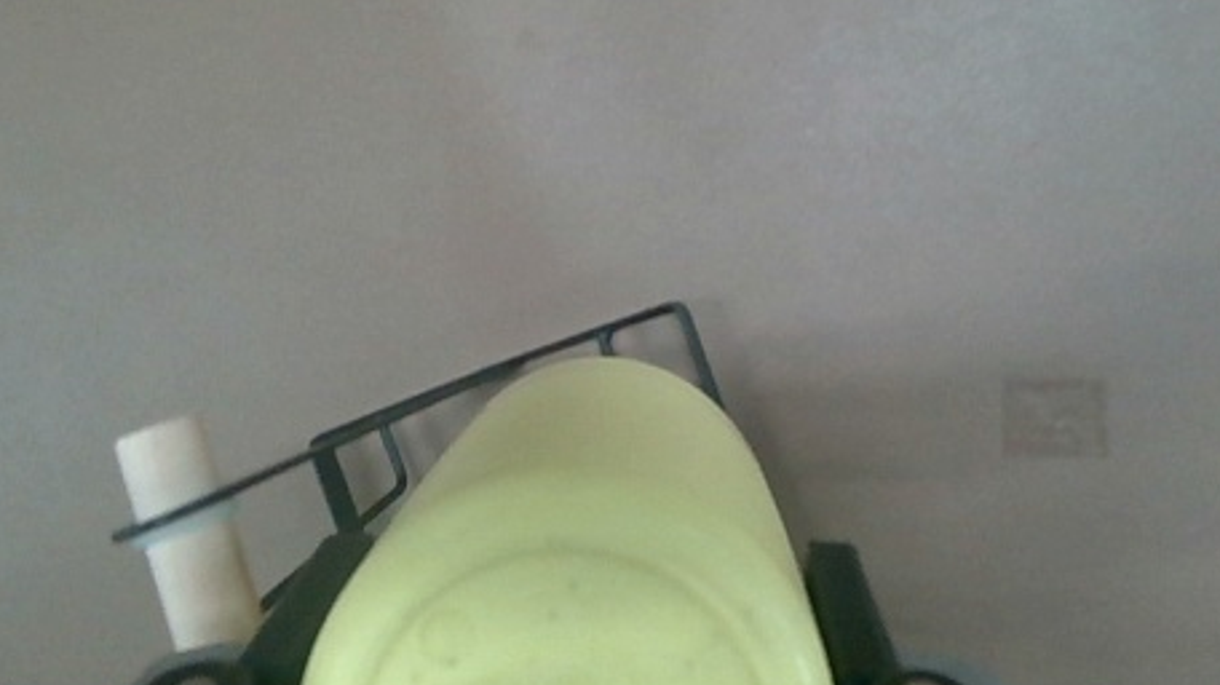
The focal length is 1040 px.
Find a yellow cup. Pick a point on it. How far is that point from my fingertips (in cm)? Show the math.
Where the fingertips would meet: at (596, 587), depth: about 16.4 cm
Yellow cup: at (571, 659), depth: about 11.3 cm
Ahead = object depth - fingertip depth = 11.3 - 16.4 = -5.1 cm
Right of the fingertips: about 0.1 cm
Down from the fingertips: about -1.0 cm
Distance = sqrt(ahead^2 + right^2 + down^2) = sqrt((-5.1)^2 + 0.1^2 + (-1.0)^2) = 5.2 cm
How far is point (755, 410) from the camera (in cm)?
32.4
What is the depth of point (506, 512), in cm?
11.9
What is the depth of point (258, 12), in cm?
35.5
